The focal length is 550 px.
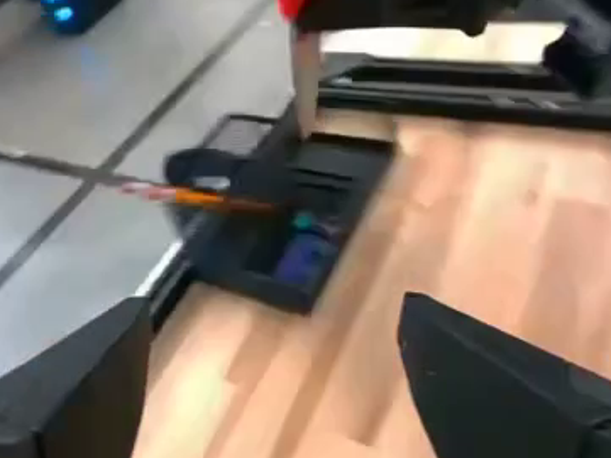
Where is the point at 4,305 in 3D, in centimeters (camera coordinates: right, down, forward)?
(-95.9, 24.3, 163.4)

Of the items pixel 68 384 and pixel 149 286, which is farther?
pixel 149 286

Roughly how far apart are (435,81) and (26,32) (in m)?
3.426

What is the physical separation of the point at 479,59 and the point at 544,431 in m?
0.559

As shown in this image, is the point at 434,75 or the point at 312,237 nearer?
the point at 312,237

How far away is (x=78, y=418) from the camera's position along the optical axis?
64 millimetres

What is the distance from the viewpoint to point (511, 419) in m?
0.076

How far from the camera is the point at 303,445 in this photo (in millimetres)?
345

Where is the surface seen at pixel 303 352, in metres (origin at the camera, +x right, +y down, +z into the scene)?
(-0.003, 0.087, 0.392)

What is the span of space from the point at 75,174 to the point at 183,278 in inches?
72.05

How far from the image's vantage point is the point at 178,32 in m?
2.813

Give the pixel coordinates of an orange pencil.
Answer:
[197,195]

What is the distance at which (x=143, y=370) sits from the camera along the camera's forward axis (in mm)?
94

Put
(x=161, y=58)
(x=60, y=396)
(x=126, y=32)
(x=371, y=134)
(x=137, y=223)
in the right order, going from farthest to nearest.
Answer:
(x=126, y=32)
(x=161, y=58)
(x=137, y=223)
(x=371, y=134)
(x=60, y=396)

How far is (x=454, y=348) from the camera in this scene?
0.292 ft

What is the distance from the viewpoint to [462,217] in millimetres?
458

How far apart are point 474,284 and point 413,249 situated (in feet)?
0.177

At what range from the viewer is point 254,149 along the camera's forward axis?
0.436 metres
